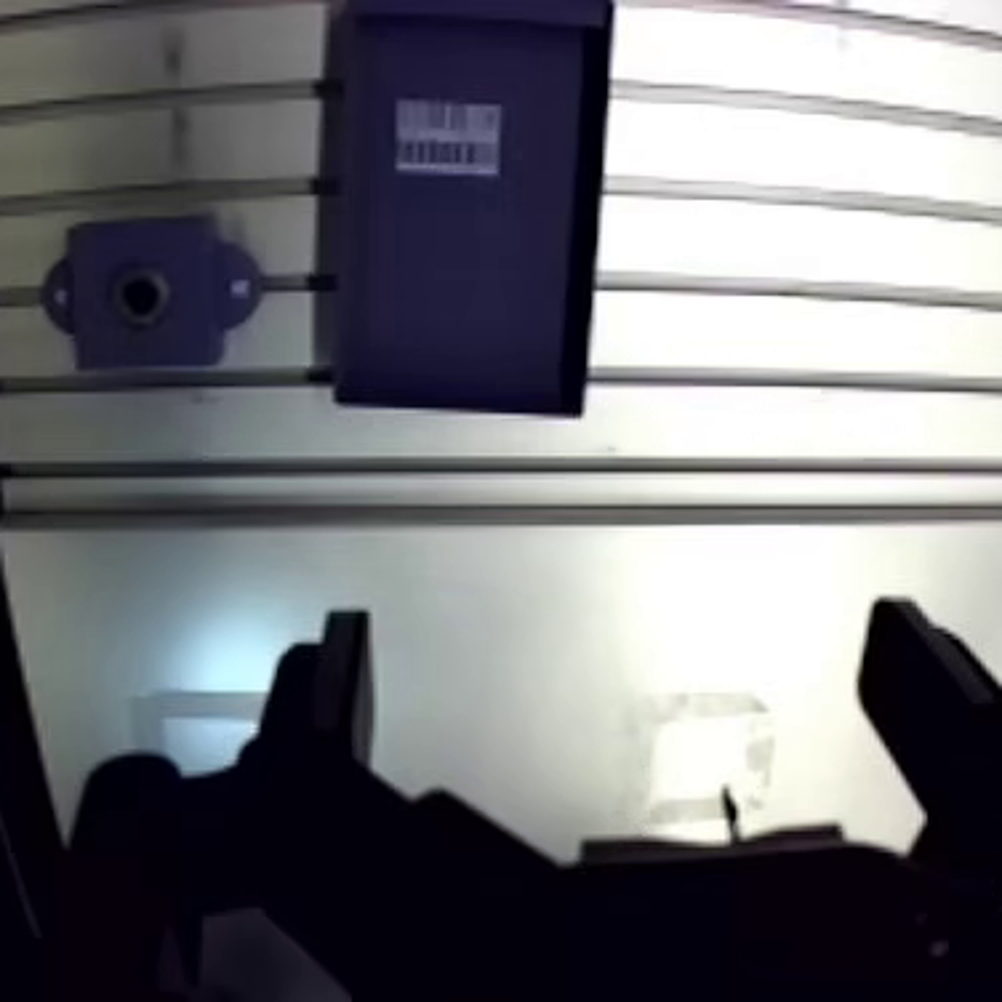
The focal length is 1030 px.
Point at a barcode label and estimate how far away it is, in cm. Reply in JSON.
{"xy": [451, 134], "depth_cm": 48.1}
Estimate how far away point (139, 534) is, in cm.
55.0
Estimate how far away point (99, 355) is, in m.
0.50
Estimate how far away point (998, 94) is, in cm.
47.1
